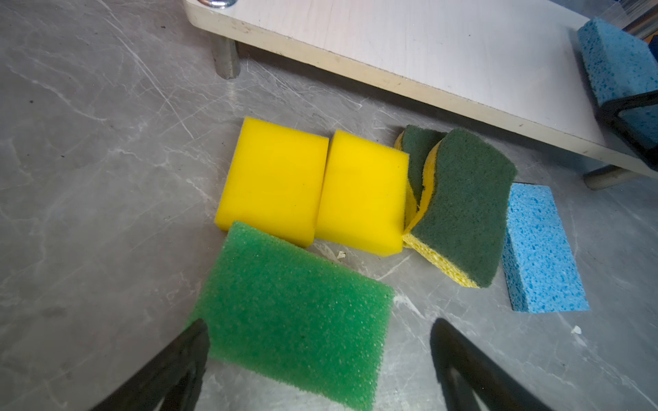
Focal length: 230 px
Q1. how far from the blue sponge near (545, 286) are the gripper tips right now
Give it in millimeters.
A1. 249 millimeters

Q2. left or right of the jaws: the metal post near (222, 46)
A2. left

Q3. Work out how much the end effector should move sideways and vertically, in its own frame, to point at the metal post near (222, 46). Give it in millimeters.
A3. left 80 millimeters / up 110 millimeters

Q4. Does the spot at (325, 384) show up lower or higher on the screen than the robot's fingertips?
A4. lower

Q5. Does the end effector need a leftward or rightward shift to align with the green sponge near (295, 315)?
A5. left

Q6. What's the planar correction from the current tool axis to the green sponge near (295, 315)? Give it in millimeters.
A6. left 14 millimeters / down 30 millimeters

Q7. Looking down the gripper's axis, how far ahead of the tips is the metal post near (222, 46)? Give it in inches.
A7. 6.7 inches

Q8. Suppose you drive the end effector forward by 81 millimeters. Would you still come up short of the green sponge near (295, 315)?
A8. no

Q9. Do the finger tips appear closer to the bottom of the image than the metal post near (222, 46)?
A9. yes

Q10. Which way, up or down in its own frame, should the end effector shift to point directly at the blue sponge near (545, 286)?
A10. down

